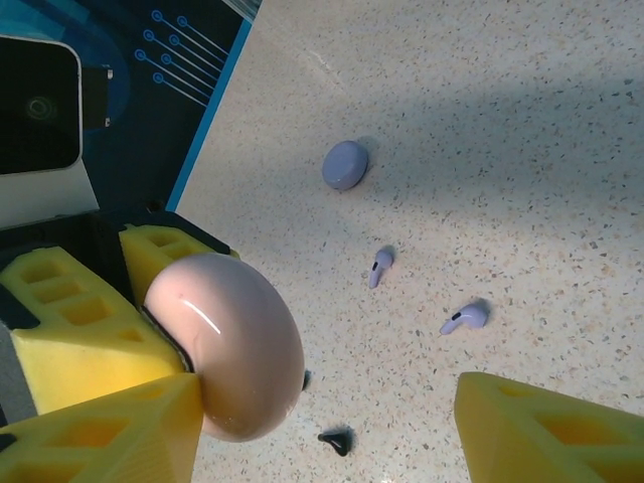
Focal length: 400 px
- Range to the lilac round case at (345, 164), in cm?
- 37.0 cm
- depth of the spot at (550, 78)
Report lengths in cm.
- 27.5 cm
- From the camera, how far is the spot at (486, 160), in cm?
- 29.1 cm
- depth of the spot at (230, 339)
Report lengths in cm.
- 8.6 cm
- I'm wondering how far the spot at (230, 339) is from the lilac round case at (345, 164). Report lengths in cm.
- 30.2 cm
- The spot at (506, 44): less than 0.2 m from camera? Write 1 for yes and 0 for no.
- 0
